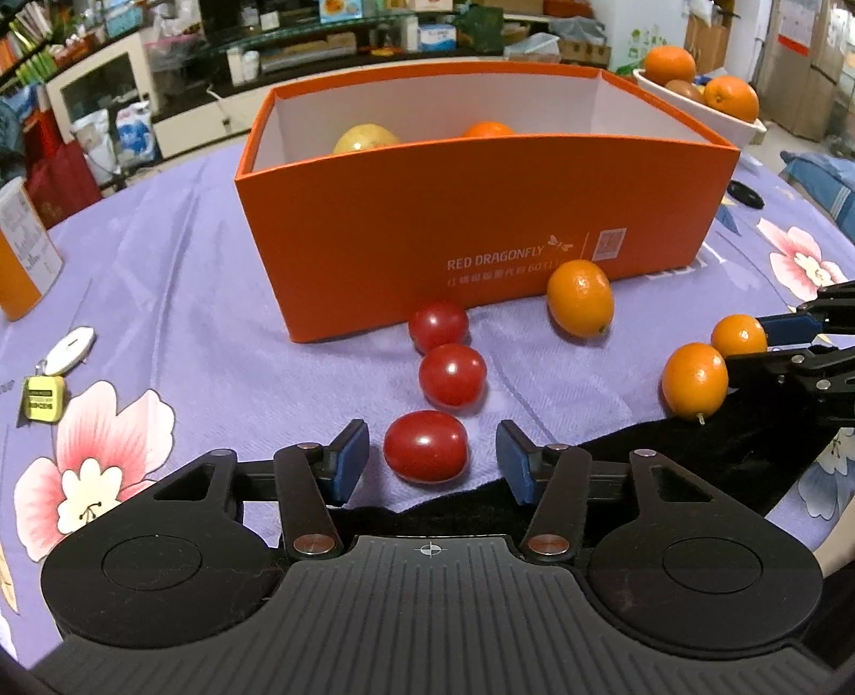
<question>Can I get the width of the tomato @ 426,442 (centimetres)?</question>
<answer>Just about 3 centimetres.</answer>
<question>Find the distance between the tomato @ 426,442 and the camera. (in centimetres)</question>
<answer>Maybe 14 centimetres.</answer>
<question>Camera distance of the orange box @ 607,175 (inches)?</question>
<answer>Roughly 7 inches from the viewpoint.</answer>
